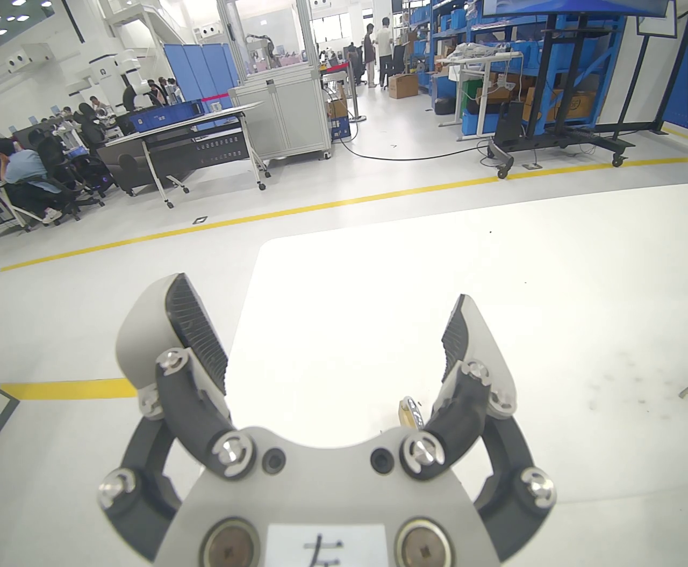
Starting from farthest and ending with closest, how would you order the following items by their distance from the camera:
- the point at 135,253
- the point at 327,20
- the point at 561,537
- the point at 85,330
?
the point at 327,20 → the point at 135,253 → the point at 85,330 → the point at 561,537

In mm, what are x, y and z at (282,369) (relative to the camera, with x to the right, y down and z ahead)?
(-65, 109, 327)

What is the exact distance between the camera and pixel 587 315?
0.29 m

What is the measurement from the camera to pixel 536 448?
0.22m

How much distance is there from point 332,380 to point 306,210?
2108 mm

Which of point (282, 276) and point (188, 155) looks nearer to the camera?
point (282, 276)

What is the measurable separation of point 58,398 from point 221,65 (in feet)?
14.58

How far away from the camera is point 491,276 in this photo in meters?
0.37

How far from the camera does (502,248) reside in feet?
1.32

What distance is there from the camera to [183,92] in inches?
130.39

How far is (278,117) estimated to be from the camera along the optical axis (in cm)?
299.0

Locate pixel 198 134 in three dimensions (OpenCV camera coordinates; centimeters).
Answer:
(-144.9, -160.5, 267.1)

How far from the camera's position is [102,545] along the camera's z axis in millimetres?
777

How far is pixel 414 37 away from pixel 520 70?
11.741 ft

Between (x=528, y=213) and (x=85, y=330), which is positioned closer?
(x=528, y=213)

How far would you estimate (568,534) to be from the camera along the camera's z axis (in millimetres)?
173

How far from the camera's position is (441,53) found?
12.674 ft

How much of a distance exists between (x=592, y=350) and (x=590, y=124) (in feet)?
11.12

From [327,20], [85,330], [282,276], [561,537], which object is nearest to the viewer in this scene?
[561,537]

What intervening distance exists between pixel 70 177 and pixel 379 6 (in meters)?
6.30

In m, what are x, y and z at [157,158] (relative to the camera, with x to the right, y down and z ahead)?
(-2.031, -1.443, 2.847)

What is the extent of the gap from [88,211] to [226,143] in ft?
7.91
